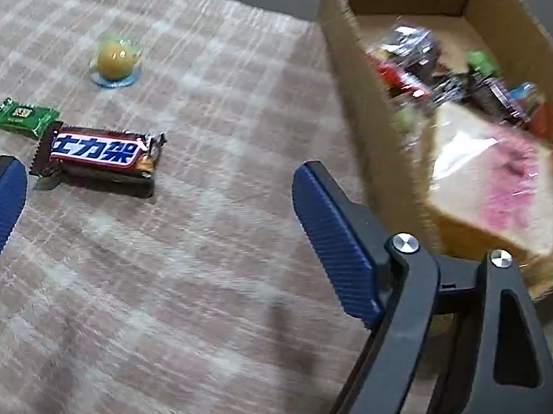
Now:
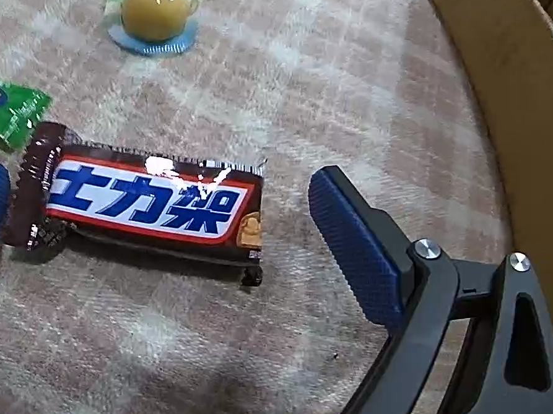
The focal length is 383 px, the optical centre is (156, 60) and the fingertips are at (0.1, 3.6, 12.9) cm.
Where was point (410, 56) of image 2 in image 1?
[289, 73]
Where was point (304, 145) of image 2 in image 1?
[194, 129]
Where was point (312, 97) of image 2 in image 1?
[204, 103]
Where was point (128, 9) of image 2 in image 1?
[99, 63]
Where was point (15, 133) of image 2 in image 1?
[40, 129]
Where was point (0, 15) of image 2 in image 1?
[31, 71]
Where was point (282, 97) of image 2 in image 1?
[184, 104]
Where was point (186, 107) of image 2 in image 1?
[129, 113]
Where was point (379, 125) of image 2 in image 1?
[250, 117]
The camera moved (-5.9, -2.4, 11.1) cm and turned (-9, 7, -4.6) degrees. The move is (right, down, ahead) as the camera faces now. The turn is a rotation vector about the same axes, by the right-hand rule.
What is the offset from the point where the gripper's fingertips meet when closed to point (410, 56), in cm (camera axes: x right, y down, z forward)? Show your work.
In image 1: (289, 73)
Lens distortion: too large to triangulate
Depth ≈ 15.2 cm
Right of the camera ≈ 12.0 cm
Down from the camera ≈ -0.2 cm
From the fingertips = (right, down, depth) − fingertips = (12.0, -0.2, 15.2) − (0.1, 3.6, 12.9) = (11.9, -3.8, 2.3) cm
Is that point where the fingertips would close? no
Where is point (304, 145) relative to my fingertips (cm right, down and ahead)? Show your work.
In image 1: (194, 129)
Lens distortion: noticeable, but triangulation still works here
Without the rotation = (194, 129) rotated by (9, -7, 4.6) degrees = (144, 69)
Shift in x = 144 − 304 = -160 px
Pixels from centre = 144 − 156 = -12 px
Depth = (focal length × move right − pixels from centre × move ahead) ÷ shift = (383 × (-5.9) − (-12) × 11.1) ÷ (-160) = (-2259.7 − (-133.2)) ÷ (-160) = -2126.5 ÷ (-160) = 13.3 cm
Right of the camera ≈ 5.5 cm
Down from the camera ≈ 3.2 cm
From the fingertips = (right, down, depth) − fingertips = (5.5, 3.2, 13.3) − (0.1, 3.6, 12.9) = (5.4, -0.4, 0.4) cm
Is that point where the fingertips would close? no
